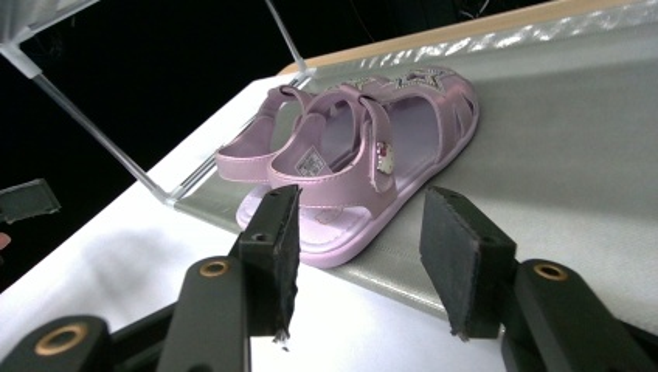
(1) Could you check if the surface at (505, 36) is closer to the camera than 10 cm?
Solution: no
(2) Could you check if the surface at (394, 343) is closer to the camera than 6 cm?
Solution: no
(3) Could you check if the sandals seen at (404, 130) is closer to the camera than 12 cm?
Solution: no
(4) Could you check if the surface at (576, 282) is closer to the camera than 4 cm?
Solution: no
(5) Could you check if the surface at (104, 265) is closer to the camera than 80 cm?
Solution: yes
